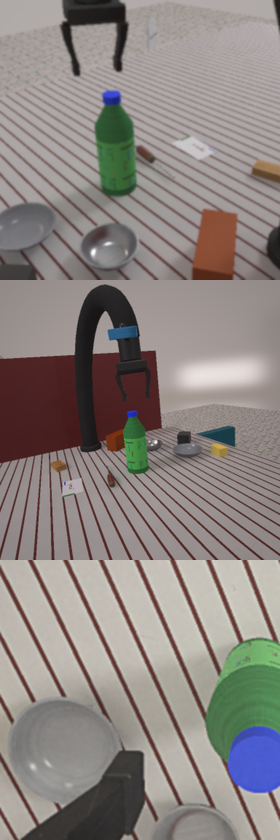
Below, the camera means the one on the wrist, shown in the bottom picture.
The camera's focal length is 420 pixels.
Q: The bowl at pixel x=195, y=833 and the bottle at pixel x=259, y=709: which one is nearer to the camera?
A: bottle
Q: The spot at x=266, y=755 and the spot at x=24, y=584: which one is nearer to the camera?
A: spot at x=266, y=755
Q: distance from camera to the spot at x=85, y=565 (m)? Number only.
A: 0.380
